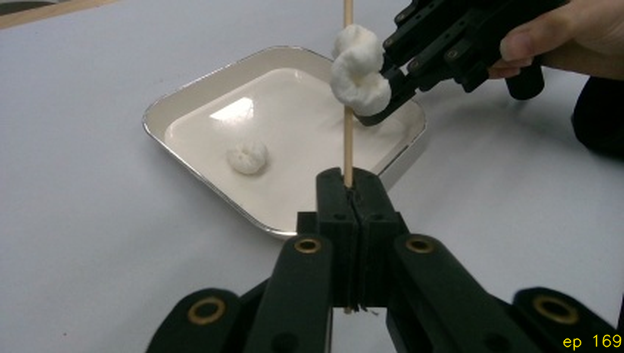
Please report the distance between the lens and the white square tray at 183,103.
about 9.0 inches
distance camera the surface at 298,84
about 10.5 inches
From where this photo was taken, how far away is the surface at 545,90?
about 11.3 inches
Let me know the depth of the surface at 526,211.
about 7.6 inches
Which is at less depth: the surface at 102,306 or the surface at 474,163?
the surface at 102,306
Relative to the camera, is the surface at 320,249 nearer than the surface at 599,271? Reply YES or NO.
YES
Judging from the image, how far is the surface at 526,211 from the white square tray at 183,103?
about 9.4 inches
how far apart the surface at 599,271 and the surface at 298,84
about 9.1 inches
